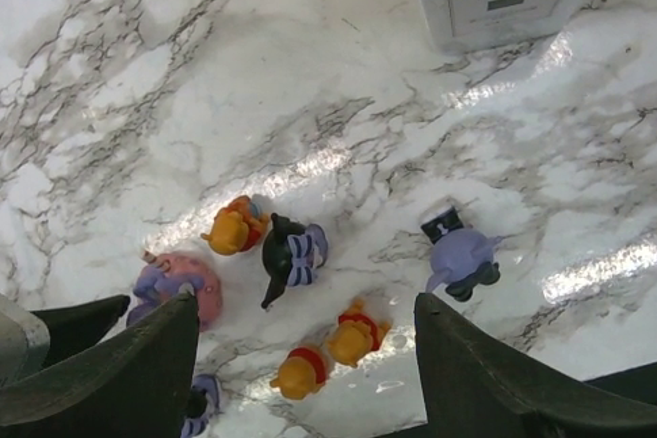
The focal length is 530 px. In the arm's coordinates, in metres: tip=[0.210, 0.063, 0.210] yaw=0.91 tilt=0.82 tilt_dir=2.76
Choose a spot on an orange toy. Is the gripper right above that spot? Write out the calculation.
Orange toy: pixel (359, 335)
Spot straight below the gripper: (405, 241)
Gap right in the picture: about -0.021 m
Gap up in the picture: about -0.052 m
Picture right, in the arm's axes = (cos(yaw), sin(yaw)) = (cos(0.91), sin(0.91)) = (0.614, 0.790)
Picture up, in the arm's axes = (-sin(yaw), cos(yaw)) = (-0.790, 0.614)
Move = gap right * picture right + gap up * picture up = -0.021 * (0.614, 0.790) + (-0.052) * (-0.790, 0.614) = (0.028, -0.049) m
Target = tip + move = (0.210, 0.063) + (0.028, -0.049) = (0.238, 0.014) m
Length of the move = sqrt(0.028^2 + (-0.049)^2) = 0.056 m
Lined up (within 0.02 m)? 0.056 >= 0.02, so no
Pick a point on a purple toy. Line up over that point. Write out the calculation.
Purple toy: pixel (462, 255)
Spot straight below the gripper: (405, 241)
Gap right in the picture: about 0.037 m
Gap up in the picture: about -0.004 m
Picture right, in the arm's axes = (cos(yaw), sin(yaw)) = (cos(0.91), sin(0.91)) = (0.614, 0.790)
Picture up, in the arm's axes = (-sin(yaw), cos(yaw)) = (-0.790, 0.614)
Move = gap right * picture right + gap up * picture up = 0.037 * (0.614, 0.790) + (-0.004) * (-0.790, 0.614) = (0.026, 0.027) m
Target = tip + move = (0.210, 0.063) + (0.026, 0.027) = (0.236, 0.090) m
Length of the move = sqrt(0.026^2 + 0.027^2) = 0.037 m
Lined up before moving (within 0.02 m)? 0.037 >= 0.02, so no
